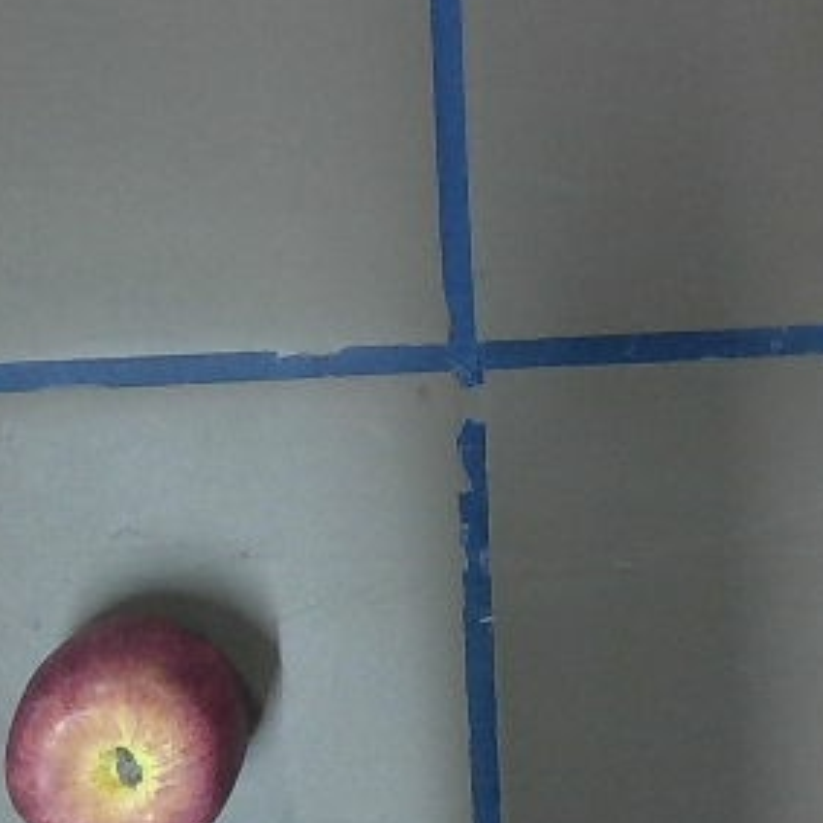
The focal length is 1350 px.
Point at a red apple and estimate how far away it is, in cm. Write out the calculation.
Location: (129, 728)
Edge pixels: (28, 692), (228, 792)
Apparent size = √((228 - 28)² + (792 - 692)²) = 224 px
Physical size ≈ 6.9 cm
Distance = focal length · physical size / apparent size = 1350 · 6.9 / 224 = 41.6 cm
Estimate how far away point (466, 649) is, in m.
0.463
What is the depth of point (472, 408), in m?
0.451
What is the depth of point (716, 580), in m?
0.459
